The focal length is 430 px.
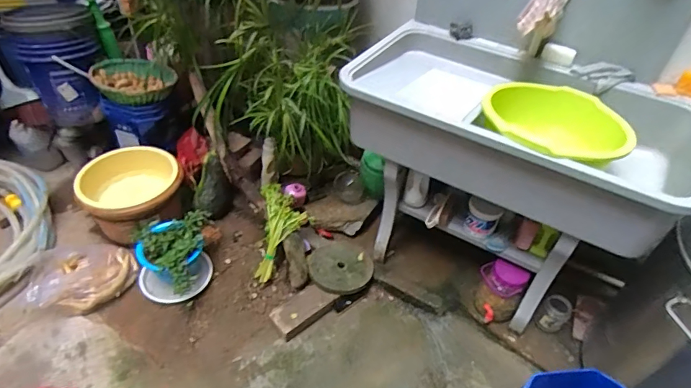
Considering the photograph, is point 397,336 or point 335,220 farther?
point 335,220

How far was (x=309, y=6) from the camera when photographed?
53.22 inches

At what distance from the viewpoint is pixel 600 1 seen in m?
1.247

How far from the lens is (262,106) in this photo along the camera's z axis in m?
1.552

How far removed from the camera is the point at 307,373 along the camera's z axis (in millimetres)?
1404

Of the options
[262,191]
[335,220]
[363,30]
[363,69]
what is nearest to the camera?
[363,69]

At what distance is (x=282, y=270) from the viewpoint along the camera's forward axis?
1.680 m

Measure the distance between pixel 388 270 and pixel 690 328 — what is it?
89.5 centimetres

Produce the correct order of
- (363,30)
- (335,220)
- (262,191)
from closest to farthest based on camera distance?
1. (363,30)
2. (262,191)
3. (335,220)

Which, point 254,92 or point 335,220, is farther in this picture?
point 335,220

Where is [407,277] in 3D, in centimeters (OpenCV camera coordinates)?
(23.3, 31.4, 162.7)

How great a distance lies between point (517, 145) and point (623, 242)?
1.182 feet

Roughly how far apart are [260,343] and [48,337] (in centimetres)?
68.7

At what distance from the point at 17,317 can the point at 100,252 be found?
1.045 ft

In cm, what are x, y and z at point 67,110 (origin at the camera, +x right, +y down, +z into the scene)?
(-114.5, -34.6, 179.0)

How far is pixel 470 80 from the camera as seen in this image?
1.412 meters

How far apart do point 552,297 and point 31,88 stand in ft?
7.096

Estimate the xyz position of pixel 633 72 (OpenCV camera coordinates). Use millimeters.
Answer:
(854, -360, 1292)

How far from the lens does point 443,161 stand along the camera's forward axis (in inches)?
50.03

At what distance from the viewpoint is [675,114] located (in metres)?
1.223

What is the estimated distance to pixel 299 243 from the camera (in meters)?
1.675

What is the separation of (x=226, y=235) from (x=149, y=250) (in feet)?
1.080

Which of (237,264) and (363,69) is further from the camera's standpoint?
(237,264)
